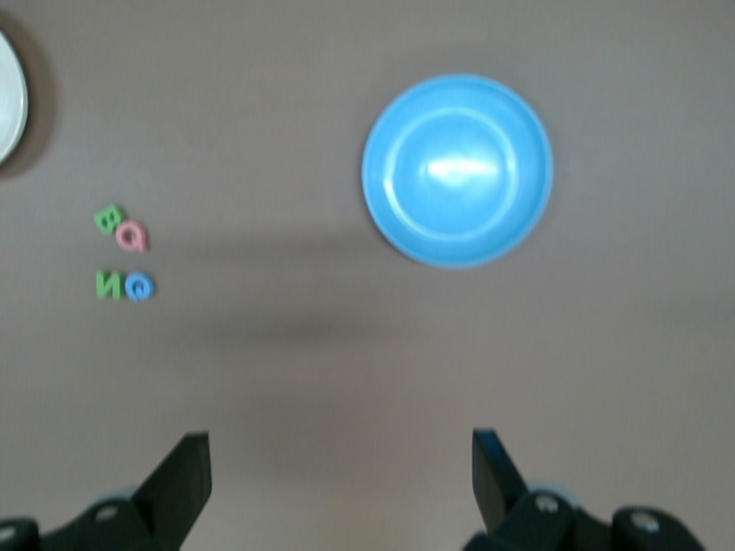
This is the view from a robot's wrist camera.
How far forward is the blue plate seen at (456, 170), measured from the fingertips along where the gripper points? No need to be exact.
34 centimetres
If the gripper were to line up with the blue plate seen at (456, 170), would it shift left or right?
right
